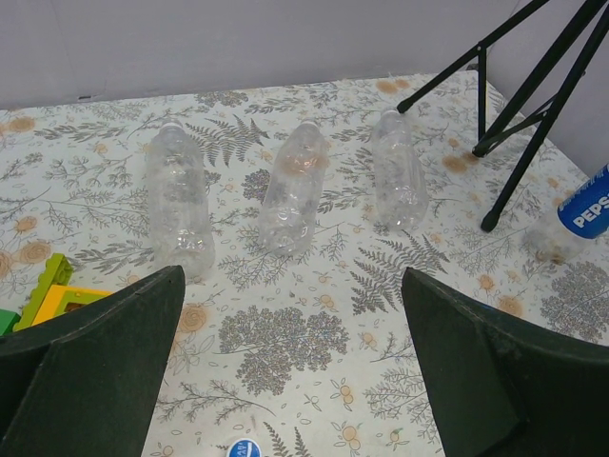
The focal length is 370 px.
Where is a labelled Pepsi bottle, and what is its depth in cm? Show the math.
Pixel: (565, 230)
Edges: (564, 201), (594, 239)
Apparent span = sqrt((594 - 564)^2 + (239 - 201)^2) = 48 px
Real span ≈ 5.5 cm
Distance from the camera = focal length * real span / apparent span = 370 * 5.5 / 48 = 42.4 cm
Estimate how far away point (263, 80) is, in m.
0.623
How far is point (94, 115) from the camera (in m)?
0.506
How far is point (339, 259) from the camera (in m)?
0.442
